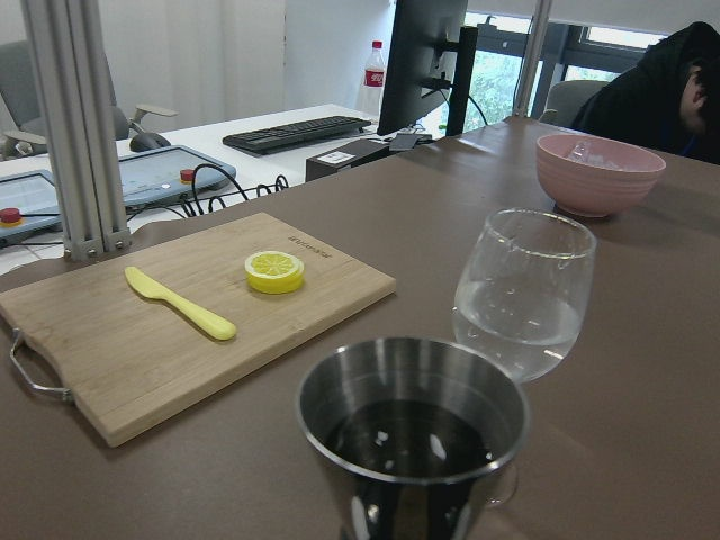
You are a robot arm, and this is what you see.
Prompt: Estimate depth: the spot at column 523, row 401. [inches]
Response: 8.1 inches

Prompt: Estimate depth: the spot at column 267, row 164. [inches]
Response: 48.8 inches

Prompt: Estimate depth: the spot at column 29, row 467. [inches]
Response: 14.2 inches

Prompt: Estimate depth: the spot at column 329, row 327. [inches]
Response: 20.7 inches

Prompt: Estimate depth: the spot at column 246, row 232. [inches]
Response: 26.1 inches

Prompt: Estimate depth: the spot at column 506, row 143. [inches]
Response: 47.5 inches

